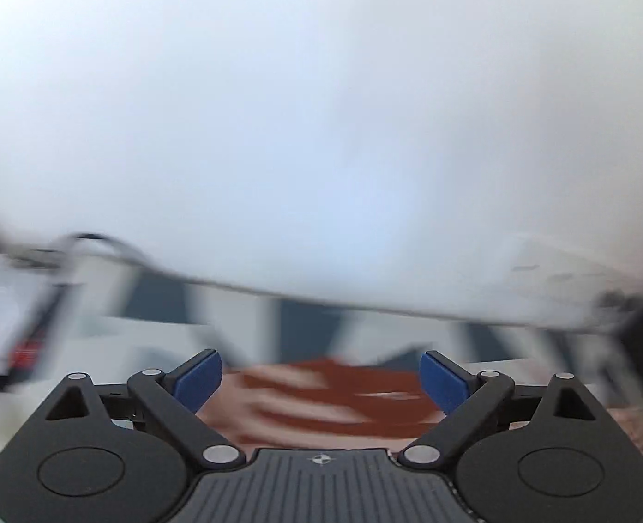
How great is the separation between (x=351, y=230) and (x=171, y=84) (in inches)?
10.30

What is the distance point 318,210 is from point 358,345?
0.160 metres

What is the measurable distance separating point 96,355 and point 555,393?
37.3 centimetres

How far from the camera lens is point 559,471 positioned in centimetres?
4.4

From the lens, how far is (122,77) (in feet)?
0.906

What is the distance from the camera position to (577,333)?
1.615 feet

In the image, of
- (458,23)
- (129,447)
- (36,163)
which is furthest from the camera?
(36,163)

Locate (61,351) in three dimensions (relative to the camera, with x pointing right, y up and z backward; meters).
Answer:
(-0.277, -0.093, -0.279)

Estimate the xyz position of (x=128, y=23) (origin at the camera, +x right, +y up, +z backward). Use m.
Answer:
(-0.191, 0.239, -0.241)

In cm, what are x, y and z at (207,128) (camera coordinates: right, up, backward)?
(-11.8, 13.8, -32.3)

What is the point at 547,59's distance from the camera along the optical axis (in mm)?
273

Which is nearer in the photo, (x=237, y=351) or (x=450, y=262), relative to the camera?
(x=237, y=351)

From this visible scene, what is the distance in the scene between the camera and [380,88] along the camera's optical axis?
307 mm

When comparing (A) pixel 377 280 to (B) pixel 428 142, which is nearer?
(B) pixel 428 142

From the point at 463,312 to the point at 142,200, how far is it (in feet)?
1.531

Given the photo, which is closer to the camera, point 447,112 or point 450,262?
point 447,112

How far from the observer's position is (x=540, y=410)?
68 millimetres

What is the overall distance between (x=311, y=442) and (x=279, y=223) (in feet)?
0.790

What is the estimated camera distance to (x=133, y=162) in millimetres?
336

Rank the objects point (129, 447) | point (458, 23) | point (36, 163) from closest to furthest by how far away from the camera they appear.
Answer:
point (129, 447)
point (458, 23)
point (36, 163)

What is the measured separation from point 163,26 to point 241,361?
348 millimetres

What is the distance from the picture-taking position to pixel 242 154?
344 mm

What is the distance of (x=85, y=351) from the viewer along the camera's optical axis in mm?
289
